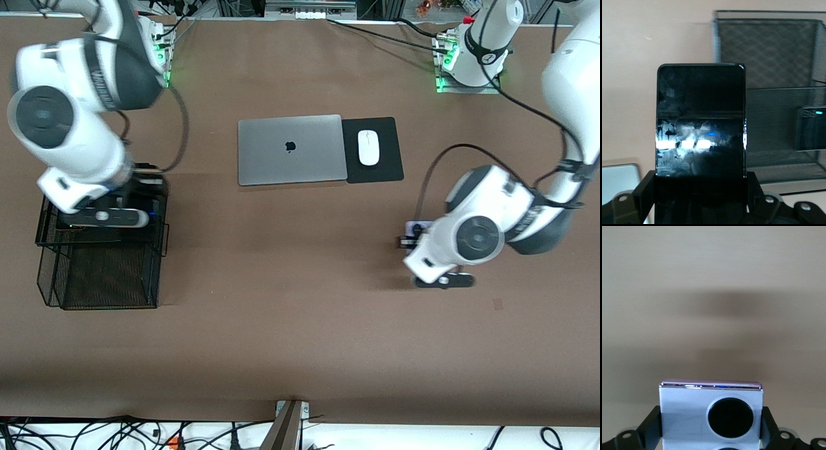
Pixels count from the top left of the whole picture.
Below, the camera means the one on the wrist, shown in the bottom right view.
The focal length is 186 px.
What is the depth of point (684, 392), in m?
0.133
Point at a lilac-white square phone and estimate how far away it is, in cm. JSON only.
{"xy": [711, 410], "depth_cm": 13.2}
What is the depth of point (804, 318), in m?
0.226
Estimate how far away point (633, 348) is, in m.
0.247
